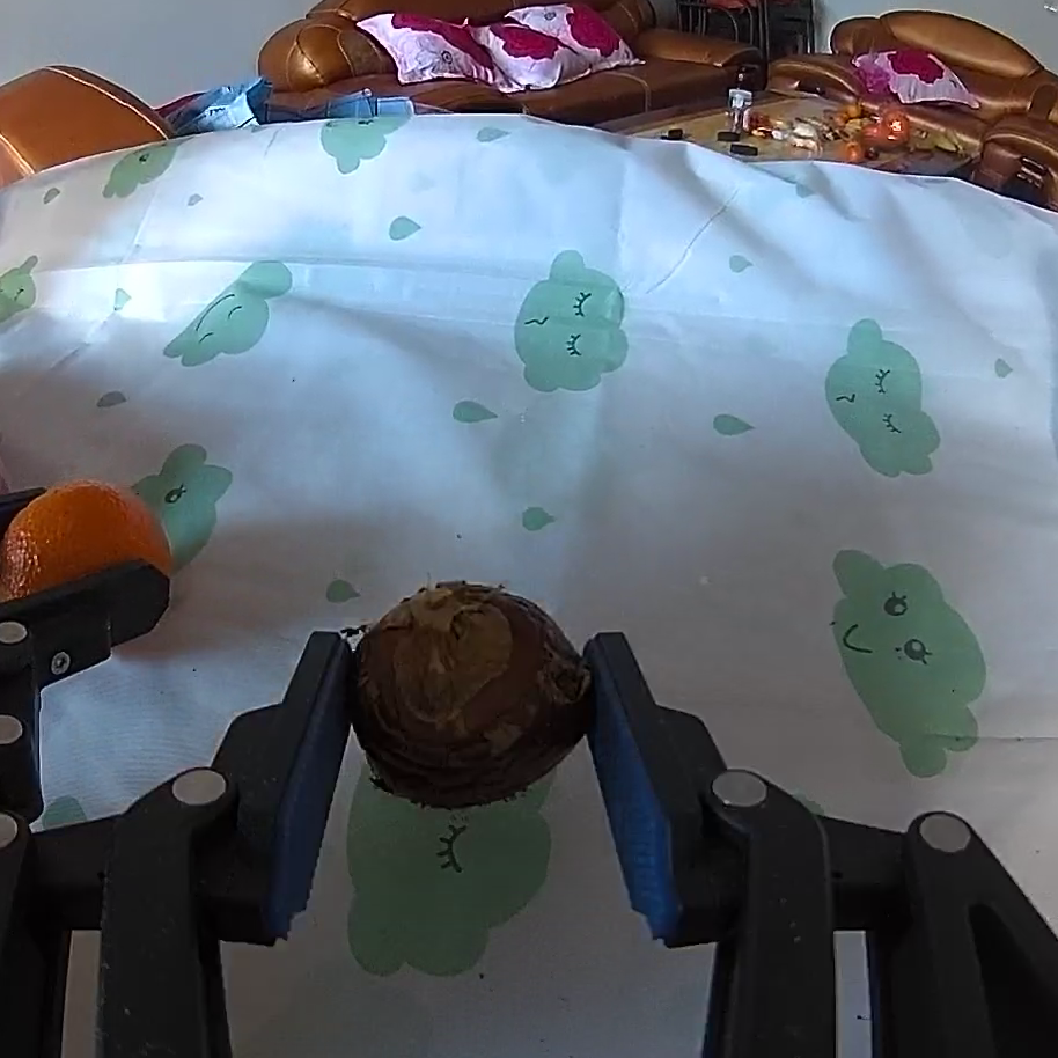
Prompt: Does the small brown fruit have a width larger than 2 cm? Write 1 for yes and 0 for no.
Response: 1

